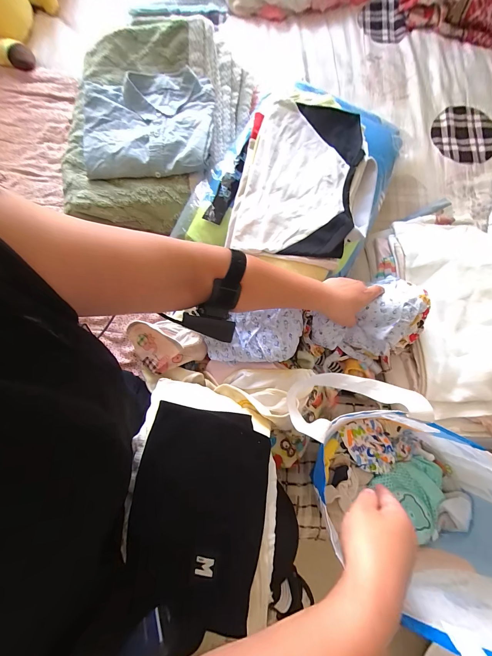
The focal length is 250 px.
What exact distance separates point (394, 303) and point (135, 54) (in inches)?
30.58

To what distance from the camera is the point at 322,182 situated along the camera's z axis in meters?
0.483

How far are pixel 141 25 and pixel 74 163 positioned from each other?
0.344 metres

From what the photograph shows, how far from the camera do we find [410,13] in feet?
2.489

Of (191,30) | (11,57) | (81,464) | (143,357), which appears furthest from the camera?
(11,57)

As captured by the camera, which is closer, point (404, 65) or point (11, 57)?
point (11, 57)

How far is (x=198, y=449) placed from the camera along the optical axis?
0.357 metres

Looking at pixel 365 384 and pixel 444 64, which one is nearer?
pixel 365 384

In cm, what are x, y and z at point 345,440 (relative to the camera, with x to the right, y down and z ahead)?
(17.2, 19.3, 43.2)

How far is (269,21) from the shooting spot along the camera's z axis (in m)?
0.749

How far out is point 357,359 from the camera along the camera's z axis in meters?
0.476

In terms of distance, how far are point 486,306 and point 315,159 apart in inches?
17.18

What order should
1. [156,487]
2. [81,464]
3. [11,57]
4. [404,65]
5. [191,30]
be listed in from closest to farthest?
[81,464]
[156,487]
[191,30]
[11,57]
[404,65]

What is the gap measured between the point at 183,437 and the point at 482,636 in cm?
35.4

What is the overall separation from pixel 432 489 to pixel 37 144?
1166 mm

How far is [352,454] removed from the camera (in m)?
0.425

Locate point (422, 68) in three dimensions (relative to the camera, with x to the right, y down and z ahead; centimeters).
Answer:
(51.8, -76.0, 73.4)

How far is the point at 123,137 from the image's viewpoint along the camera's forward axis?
525 mm

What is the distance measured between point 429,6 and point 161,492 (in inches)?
54.51

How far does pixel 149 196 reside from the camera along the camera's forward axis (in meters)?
0.523

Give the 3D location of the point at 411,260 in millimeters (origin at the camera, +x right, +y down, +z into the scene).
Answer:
(340, -140, 516)

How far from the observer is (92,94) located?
1.747 feet

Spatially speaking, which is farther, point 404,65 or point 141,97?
point 404,65
